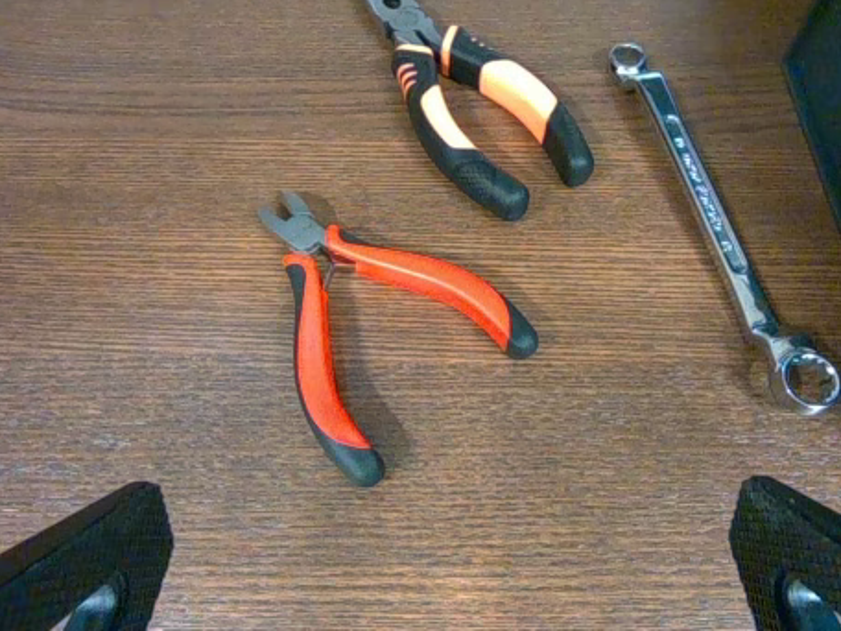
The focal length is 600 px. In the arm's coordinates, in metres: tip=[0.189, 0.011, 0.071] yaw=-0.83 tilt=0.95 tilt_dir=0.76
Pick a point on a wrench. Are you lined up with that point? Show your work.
Wrench: at (799, 366)
Where the gripper would land if it went straight down: (456, 559)
Gap right in the image ≈ 0.112 m
Gap up in the image ≈ 0.059 m
Image right, in the arm's axes = (cos(yaw), sin(yaw)) = (cos(-0.83), sin(-0.83)) = (0.675, -0.738)
Image up, in the arm's axes = (-sin(yaw), cos(yaw)) = (0.738, 0.675)
Move = gap right × image right + gap up × image up = 0.112 × (0.675, -0.738) + 0.059 × (0.738, 0.675) = (0.119, -0.043) m
Goal = tip + move = (0.189, 0.011) + (0.119, -0.043) = (0.308, -0.032) m
Length of the move = √(0.119² + (-0.043)²) = 0.127 m
Lined up (within 0.02 m)? 0.127 ≥ 0.02, so no
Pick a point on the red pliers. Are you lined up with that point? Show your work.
Red pliers: at (414, 272)
Where the gripper would land if it went straight down: (456, 559)
Gap right in the image ≈ -0.015 m
Gap up in the image ≈ 0.088 m
Image right, in the arm's axes = (cos(yaw), sin(yaw)) = (cos(-0.83), sin(-0.83)) = (0.675, -0.738)
Image up, in the arm's axes = (-sin(yaw), cos(yaw)) = (0.738, 0.675)
Move = gap right × image right + gap up × image up = -0.015 × (0.675, -0.738) + 0.088 × (0.738, 0.675) = (0.055, 0.070) m
Goal = tip + move = (0.189, 0.011) + (0.055, 0.070) = (0.244, 0.081) m
Length of the move = √(0.055² + 0.070²) = 0.089 m
Lined up (within 0.02 m)? 0.089 ≥ 0.02, so no
